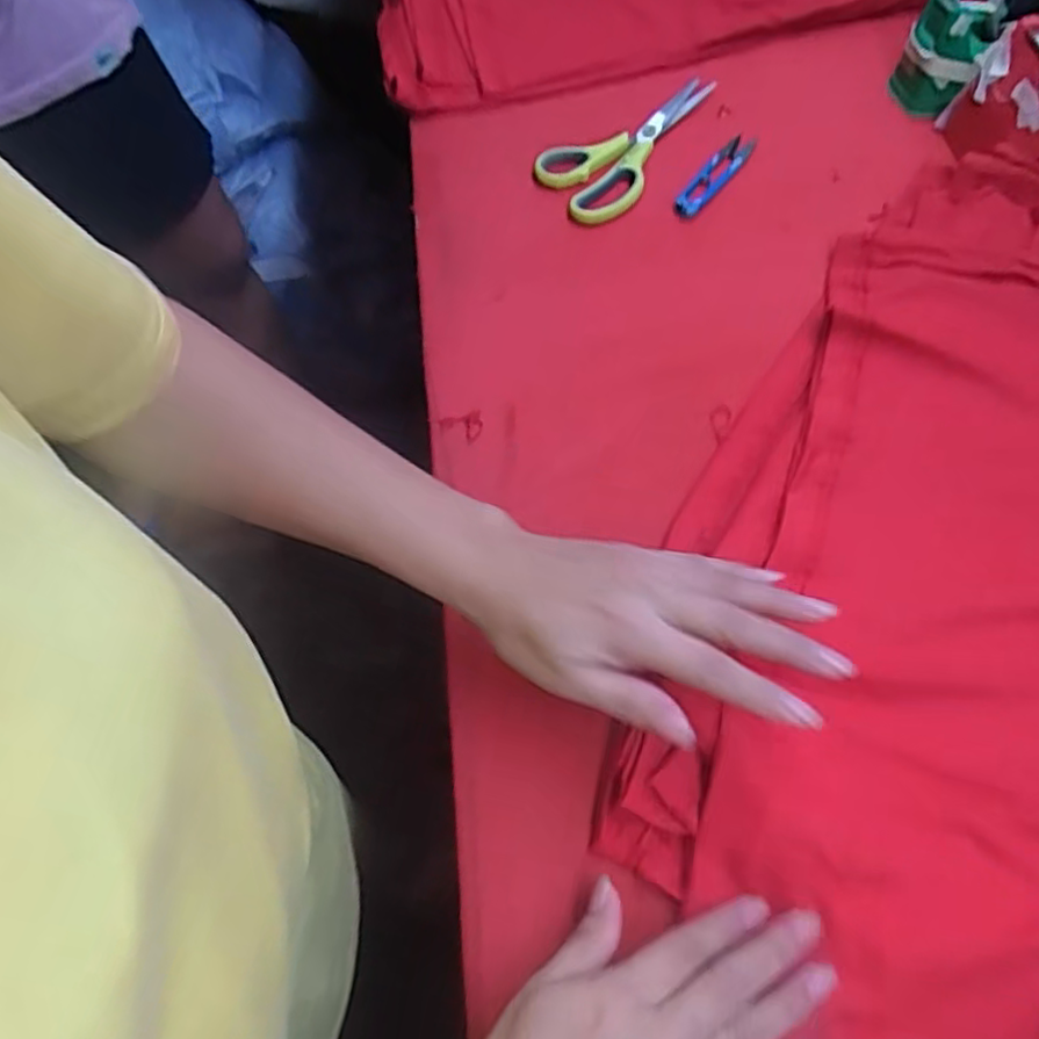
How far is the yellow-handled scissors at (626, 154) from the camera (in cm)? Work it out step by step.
Opposite edges: (533, 176), (716, 87)
Real span across the view ≈ 15.9 cm
Span in pixels = √((716 - 533)² + (176 - 87)²) = 203 px
Focal length ≈ 780 px
Distance = focal length × real span / span in pixels = 780 × 15.9 / 203 = 61.1 cm
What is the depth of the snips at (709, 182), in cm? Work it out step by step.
Opposite edges: (751, 139), (678, 217)
Real span across the view ≈ 8.1 cm
Span in pixels = √((751 - 678)² + (217 - 139)²) = 107 px
Distance = focal length × real span / span in pixels = 780 × 8.1 / 107 = 59.0 cm
